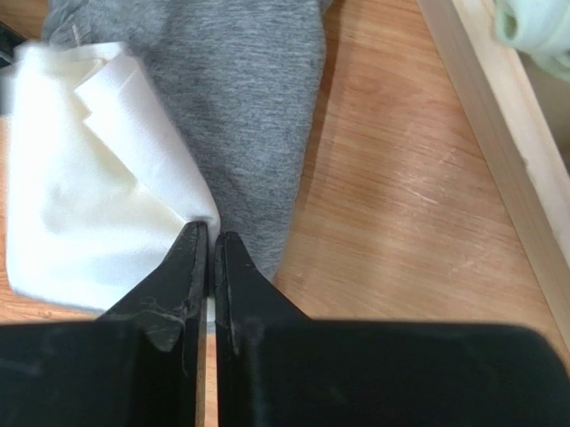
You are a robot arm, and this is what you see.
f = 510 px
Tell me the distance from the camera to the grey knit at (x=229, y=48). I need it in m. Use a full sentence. Measured from the camera, the grey knit at (x=229, y=48) is 0.144 m away.
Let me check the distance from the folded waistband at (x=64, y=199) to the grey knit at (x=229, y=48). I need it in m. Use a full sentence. As the crow flies, the folded waistband at (x=64, y=199) to the grey knit at (x=229, y=48) is 0.066 m.
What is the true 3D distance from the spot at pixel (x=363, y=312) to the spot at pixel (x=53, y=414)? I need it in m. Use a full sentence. Measured in 3D, the distance from the spot at pixel (x=363, y=312) to the spot at pixel (x=53, y=414) is 0.147 m.
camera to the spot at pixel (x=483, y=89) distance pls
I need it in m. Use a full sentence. The spot at pixel (x=483, y=89) is at a depth of 0.111 m.
